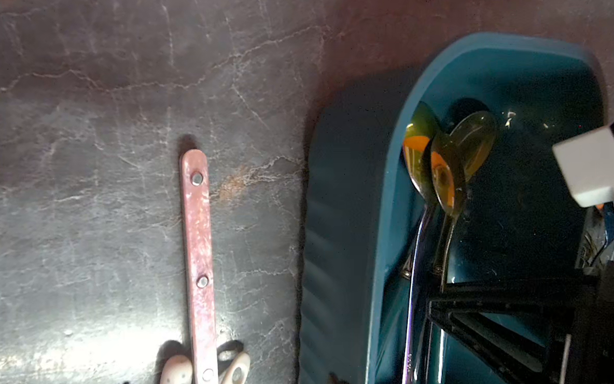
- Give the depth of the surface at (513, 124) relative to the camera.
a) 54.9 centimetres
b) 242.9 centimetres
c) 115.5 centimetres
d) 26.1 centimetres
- d)
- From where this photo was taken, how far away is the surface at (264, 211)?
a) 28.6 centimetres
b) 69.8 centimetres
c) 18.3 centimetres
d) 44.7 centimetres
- c)
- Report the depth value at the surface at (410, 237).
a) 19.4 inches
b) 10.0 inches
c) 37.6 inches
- b)
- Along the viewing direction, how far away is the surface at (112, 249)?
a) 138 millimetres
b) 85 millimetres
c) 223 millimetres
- a)
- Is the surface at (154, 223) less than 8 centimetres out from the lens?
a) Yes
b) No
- b)
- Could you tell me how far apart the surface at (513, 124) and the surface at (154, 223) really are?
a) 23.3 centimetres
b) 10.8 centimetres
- a)
